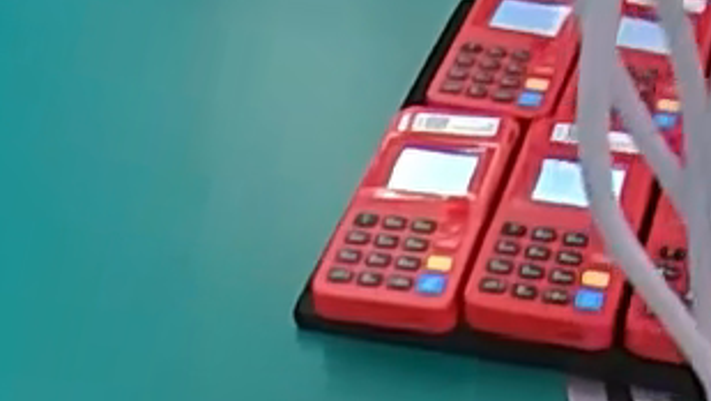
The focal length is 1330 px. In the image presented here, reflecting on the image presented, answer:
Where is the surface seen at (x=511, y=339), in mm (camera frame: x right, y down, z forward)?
(60, 54, 509)

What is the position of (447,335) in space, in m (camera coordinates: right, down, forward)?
(0.036, 0.053, 0.521)

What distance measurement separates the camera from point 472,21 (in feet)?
2.099

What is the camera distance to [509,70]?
61.2 centimetres

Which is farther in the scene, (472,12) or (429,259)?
(472,12)

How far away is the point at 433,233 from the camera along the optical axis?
0.543 meters

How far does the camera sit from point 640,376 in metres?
0.508

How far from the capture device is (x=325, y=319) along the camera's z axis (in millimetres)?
547

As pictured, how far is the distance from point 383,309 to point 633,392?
104mm

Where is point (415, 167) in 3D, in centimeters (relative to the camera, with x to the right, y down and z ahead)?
(2.6, -1.5, 58.1)

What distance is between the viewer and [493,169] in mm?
568

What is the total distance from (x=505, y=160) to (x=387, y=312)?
88 mm

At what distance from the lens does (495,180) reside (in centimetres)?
56.2

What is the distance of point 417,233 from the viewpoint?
0.545m

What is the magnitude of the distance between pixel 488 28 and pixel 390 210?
12.7 centimetres

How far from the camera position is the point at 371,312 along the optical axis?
534 millimetres

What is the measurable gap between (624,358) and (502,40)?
189 millimetres

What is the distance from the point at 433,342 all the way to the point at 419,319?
0.012 meters

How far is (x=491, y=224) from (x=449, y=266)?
0.025 m
